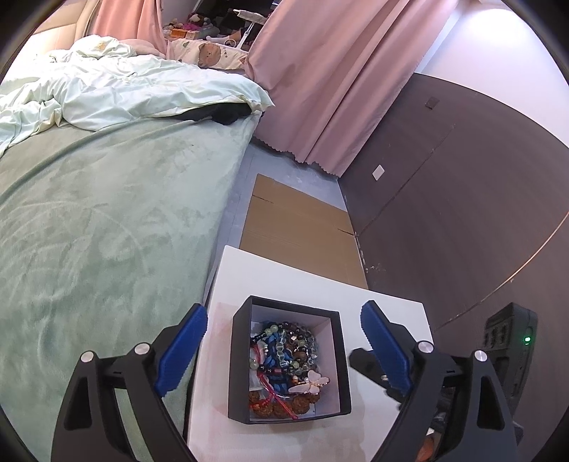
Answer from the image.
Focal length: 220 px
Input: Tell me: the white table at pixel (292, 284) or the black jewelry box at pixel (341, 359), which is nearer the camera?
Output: The closer one is the black jewelry box.
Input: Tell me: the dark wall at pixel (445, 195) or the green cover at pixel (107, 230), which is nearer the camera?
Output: The closer one is the green cover.
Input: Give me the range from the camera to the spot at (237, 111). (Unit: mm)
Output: I'd say 585 mm.
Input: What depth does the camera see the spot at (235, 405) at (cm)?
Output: Close to 15.0 cm.
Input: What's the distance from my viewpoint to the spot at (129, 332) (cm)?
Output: It's roughly 16.8 cm from the lens.
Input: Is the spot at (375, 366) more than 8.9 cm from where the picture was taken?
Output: yes
